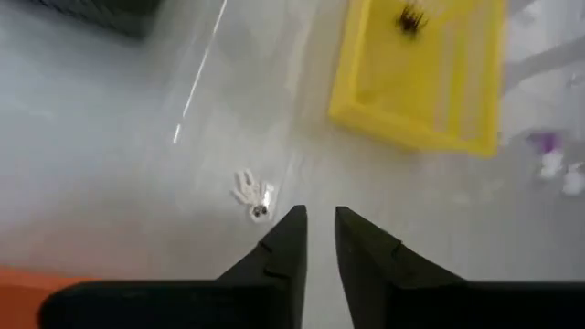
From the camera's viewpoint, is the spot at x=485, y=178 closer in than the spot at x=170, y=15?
No
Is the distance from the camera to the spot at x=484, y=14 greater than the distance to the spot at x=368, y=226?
Yes
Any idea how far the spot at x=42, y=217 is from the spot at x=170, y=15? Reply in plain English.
Straight line: 14.1 cm.
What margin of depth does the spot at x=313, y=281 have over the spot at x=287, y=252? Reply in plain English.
Around 12.9 cm deeper.
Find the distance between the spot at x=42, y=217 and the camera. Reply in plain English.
15.5 cm.
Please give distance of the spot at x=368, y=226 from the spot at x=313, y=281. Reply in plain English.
It's about 12.6 cm.
